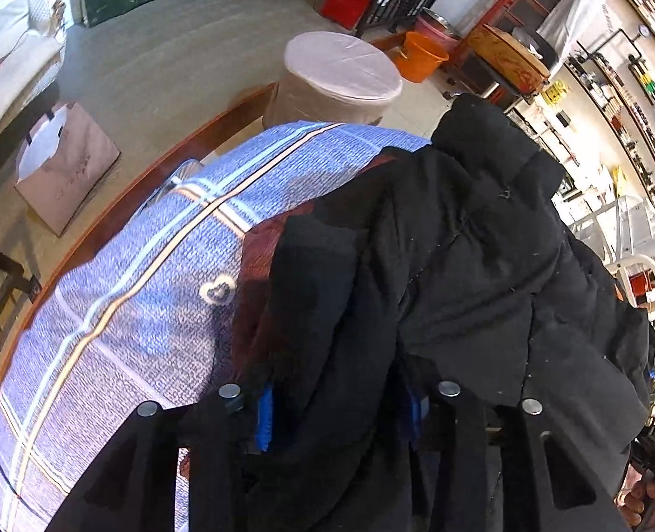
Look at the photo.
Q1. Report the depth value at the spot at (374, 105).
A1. 0.589 metres

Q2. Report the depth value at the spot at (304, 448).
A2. 0.086 metres

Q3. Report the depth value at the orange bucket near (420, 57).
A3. 1.278 metres

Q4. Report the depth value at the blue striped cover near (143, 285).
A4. 0.176 metres

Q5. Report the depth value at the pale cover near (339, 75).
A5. 0.571 metres

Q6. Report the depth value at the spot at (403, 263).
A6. 0.118 metres

